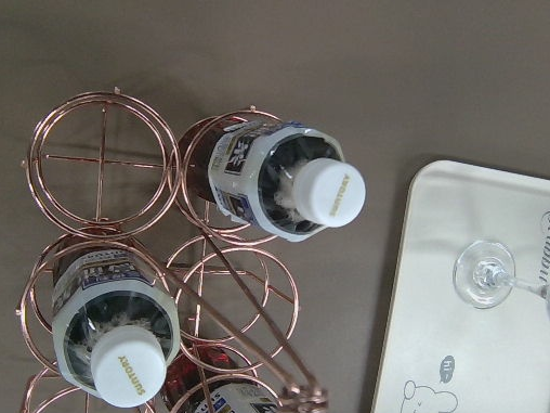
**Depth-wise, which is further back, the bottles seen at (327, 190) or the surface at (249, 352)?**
surface at (249, 352)

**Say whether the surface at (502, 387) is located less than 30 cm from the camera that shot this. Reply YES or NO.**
NO.

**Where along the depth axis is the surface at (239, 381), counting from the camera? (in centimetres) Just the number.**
35.9

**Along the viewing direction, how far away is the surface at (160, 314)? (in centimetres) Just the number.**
25.9

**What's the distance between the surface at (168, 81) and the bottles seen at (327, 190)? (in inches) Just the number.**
9.1

